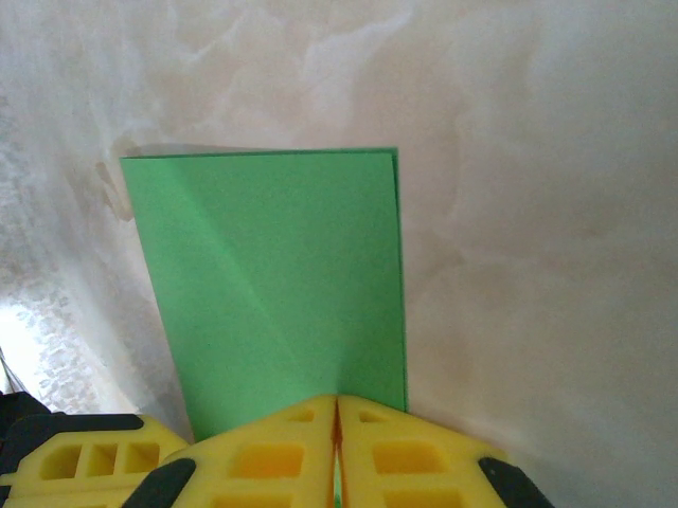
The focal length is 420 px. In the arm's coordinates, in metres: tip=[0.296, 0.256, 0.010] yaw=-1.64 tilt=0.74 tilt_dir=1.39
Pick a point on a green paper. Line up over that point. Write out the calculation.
Green paper: pixel (271, 249)
Going straight down, the gripper lands at: (341, 415)
Offset right in the image ≈ -0.019 m
Offset up in the image ≈ 0.036 m
Image right, in the arm's axes = (cos(yaw), sin(yaw)) = (cos(-1.64), sin(-1.64)) = (-0.069, -0.998)
Image up, in the arm's axes = (-sin(yaw), cos(yaw)) = (0.998, -0.069)
Move = offset right × image right + offset up × image up = -0.019 × (-0.069, -0.998) + 0.036 × (0.998, -0.069) = (0.037, 0.016) m
New position = tip + move = (0.296, 0.256) + (0.037, 0.016) = (0.333, 0.272) m
Length of the move = √(0.037² + 0.016²) = 0.040 m
Lined up already (within 0.02 m)? 0.040 ≥ 0.02, so no
